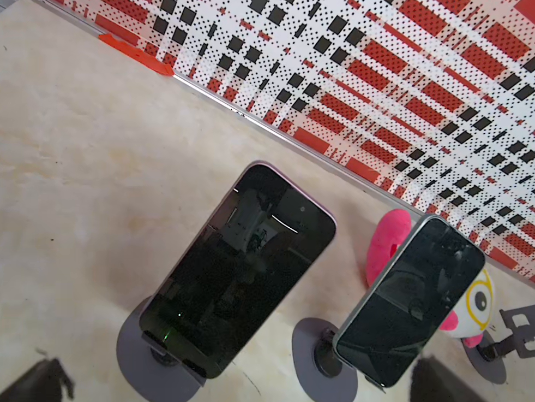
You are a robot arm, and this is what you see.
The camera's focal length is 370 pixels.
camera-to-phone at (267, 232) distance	9.4 inches.
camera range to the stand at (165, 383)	12.0 inches.
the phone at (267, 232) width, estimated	2.7 inches.
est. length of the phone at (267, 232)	5.7 inches.
